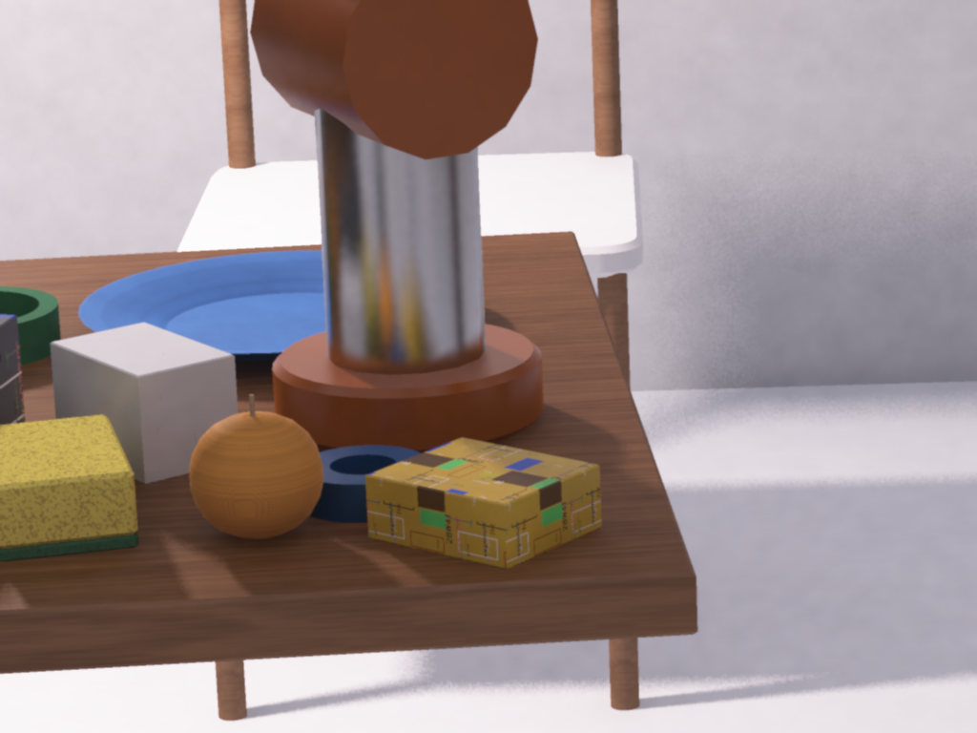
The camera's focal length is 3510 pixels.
Query: Distance of the box @ [484, 502] relative to the spot at [549, 35]?
A. 151 cm B. 277 cm
Result: B
Query: Which lies at a shorter distance from the camera: the spot at [287, 87] or the spot at [851, 124]?
A. the spot at [851, 124] B. the spot at [287, 87]
Result: B
Query: How far from the camera would you say the box @ [484, 502] is?
A. 320 cm B. 224 cm C. 157 cm
Result: C
Query: From the camera, how far is the spot at [120, 61]?
A. 432 cm B. 292 cm
Result: A
Query: Where along the depth axis is the spot at [550, 633], counting from the camera?
A. 247 cm B. 156 cm
Result: B
Query: which of the spot at [549, 35] and the spot at [170, 425] does the camera see from farther away
A. the spot at [170, 425] B. the spot at [549, 35]
Result: B
Query: Need depth of the spot at [322, 518] from the camera.
A. 236 cm B. 165 cm C. 116 cm
Result: B
